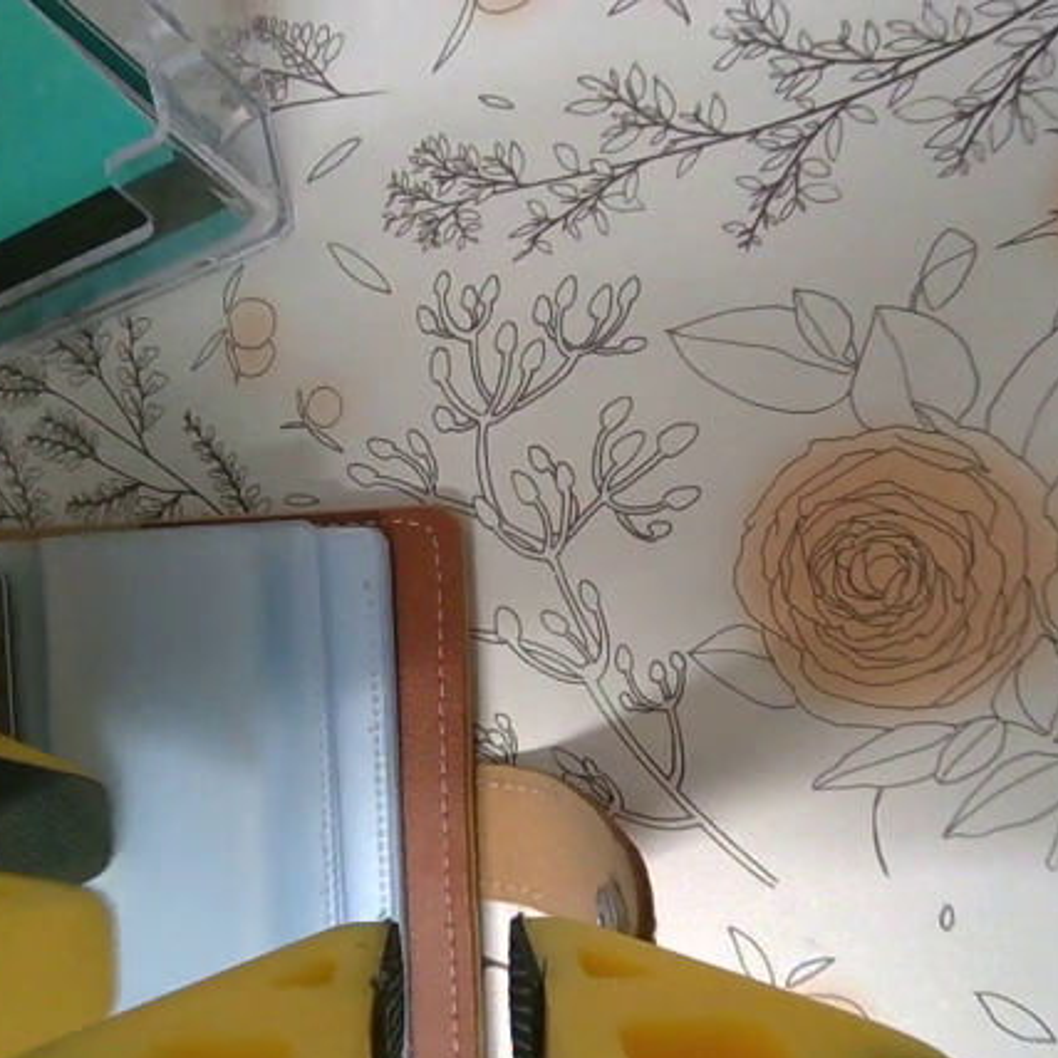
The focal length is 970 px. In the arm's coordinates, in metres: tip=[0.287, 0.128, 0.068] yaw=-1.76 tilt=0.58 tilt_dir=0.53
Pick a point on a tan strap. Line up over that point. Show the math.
Tan strap: at (556, 856)
Spot straight below the gripper: (600, 824)
Offset right in the picture ~ -0.007 m
Offset up in the picture ~ -0.005 m
Picture right, in the arm's axes = (cos(yaw), sin(yaw)) = (cos(-1.76), sin(-1.76)) = (-0.188, -0.982)
Picture up, in the arm's axes = (-sin(yaw), cos(yaw)) = (0.982, -0.188)
Move = offset right * picture right + offset up * picture up = -0.007 * (-0.188, -0.982) + (-0.005) * (0.982, -0.188) = (-0.004, 0.008) m
New position = tip + move = (0.287, 0.128) + (-0.004, 0.008) = (0.283, 0.136) m
Distance to move = sqrt((-0.004)**2 + 0.008**2) = 0.009 m
Lined up before the move (within 0.02 m)? 0.009 < 0.02, so yes
